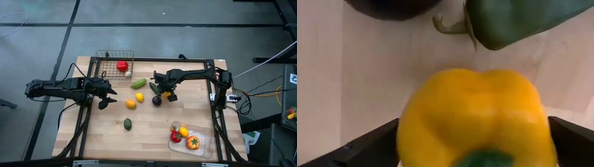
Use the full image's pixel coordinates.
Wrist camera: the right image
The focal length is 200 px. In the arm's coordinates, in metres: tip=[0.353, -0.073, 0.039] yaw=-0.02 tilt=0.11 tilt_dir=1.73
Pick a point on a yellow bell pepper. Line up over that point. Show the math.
Yellow bell pepper: pixel (476, 128)
Going straight down, the gripper lands at: (473, 128)
Gap right in the picture ≈ -0.001 m
Gap up in the picture ≈ 0.014 m
Picture right, in the arm's axes = (cos(yaw), sin(yaw)) = (cos(-0.02), sin(-0.02)) = (1.000, -0.020)
Picture up, in the arm's axes = (-sin(yaw), cos(yaw)) = (0.020, 1.000)
Move = gap right × picture right + gap up × picture up = -0.001 × (1.000, -0.020) + 0.014 × (0.020, 1.000) = (-0.001, 0.014) m
Goal = tip + move = (0.353, -0.073) + (-0.001, 0.014) = (0.352, -0.059) m
Length of the move = √((-0.001)² + 0.014²) = 0.014 m
Lined up before the move (within 0.02 m)? 0.014 < 0.02, so yes
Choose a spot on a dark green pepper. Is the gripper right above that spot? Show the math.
Dark green pepper: pixel (539, 11)
Going straight down, the gripper lands at: (473, 128)
Gap right in the picture ≈ 0.031 m
Gap up in the picture ≈ 0.062 m
Picture right, in the arm's axes = (cos(yaw), sin(yaw)) = (cos(-0.02), sin(-0.02)) = (1.000, -0.020)
Picture up, in the arm's axes = (-sin(yaw), cos(yaw)) = (0.020, 1.000)
Move = gap right × picture right + gap up × picture up = 0.031 × (1.000, -0.020) + 0.062 × (0.020, 1.000) = (0.032, 0.061) m
Goal = tip + move = (0.353, -0.073) + (0.032, 0.061) = (0.385, -0.012) m
Length of the move = √(0.032² + 0.061²) = 0.069 m
Lined up (within 0.02 m)? 0.069 ≥ 0.02, so no
